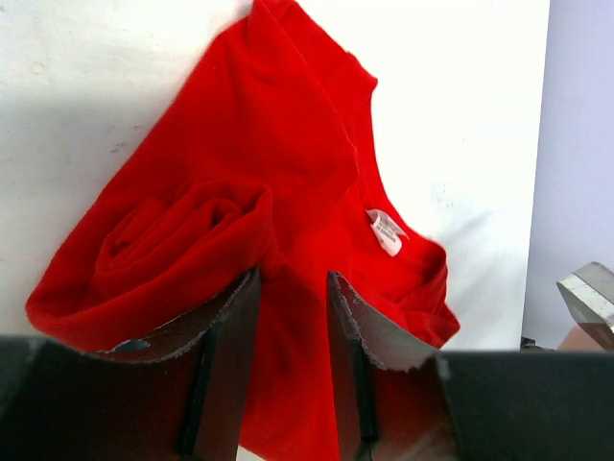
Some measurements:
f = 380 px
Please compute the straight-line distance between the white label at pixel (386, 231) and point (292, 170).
Best guess: 9.6 centimeters.

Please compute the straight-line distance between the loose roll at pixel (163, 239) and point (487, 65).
Best guess: 35.4 centimeters.

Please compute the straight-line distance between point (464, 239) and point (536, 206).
Best guess: 33.6 centimeters.

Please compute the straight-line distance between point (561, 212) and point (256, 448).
Best guess: 62.0 centimeters.

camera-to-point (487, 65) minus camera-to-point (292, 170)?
19.1 centimeters, approximately.

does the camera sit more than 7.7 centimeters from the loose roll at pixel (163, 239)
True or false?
True.

